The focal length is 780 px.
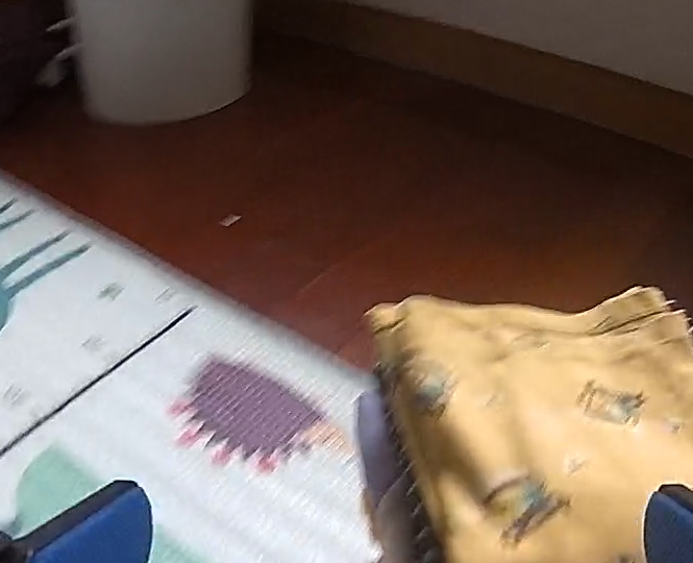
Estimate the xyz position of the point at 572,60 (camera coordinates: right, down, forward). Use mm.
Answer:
(329, -328, 1078)

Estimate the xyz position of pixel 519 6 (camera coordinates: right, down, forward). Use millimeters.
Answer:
(254, -415, 1095)

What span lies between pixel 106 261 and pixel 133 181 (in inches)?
7.21

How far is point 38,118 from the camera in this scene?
1149mm

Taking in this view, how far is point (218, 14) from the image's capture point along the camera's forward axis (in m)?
1.08

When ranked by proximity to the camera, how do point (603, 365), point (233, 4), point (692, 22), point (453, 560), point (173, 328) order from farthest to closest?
point (233, 4) > point (692, 22) > point (173, 328) > point (603, 365) > point (453, 560)

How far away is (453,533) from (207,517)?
32.3 cm

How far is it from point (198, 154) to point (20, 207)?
0.25 m

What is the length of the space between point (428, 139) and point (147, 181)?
0.39 metres

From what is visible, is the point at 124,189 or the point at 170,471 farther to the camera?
the point at 124,189

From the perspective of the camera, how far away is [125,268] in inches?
32.02

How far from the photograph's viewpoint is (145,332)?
0.73 meters

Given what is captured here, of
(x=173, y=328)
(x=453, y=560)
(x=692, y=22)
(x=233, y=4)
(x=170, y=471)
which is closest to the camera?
(x=453, y=560)

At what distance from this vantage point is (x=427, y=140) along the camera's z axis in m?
1.06

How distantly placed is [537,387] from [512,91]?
91.0 centimetres

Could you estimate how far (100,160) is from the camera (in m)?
1.03

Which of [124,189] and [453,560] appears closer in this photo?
[453,560]

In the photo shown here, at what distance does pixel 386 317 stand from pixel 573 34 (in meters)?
0.84

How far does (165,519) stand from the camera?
55.7 cm

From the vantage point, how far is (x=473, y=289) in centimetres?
78.9

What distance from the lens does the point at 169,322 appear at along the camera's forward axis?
0.74 metres

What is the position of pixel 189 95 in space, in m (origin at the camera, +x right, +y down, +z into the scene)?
(-0.236, -0.278, 1.120)
